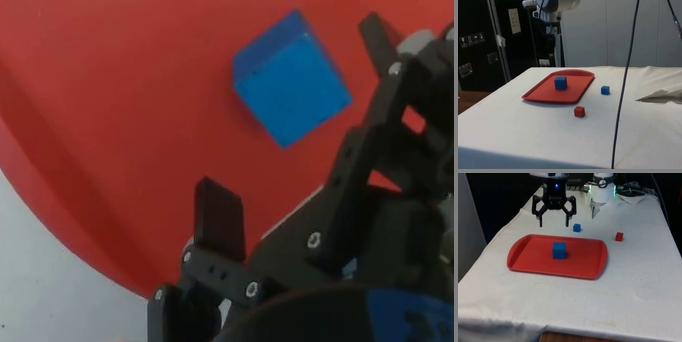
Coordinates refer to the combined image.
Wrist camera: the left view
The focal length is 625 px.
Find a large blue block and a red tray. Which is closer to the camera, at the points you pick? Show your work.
Large blue block: at (290, 78), depth ≈ 34.9 cm
Red tray: at (111, 95), depth ≈ 40.8 cm
Depths: 34.9 < 40.8
Closer: large blue block
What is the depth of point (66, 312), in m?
0.510
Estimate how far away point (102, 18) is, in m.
0.382
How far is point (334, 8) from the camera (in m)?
0.373
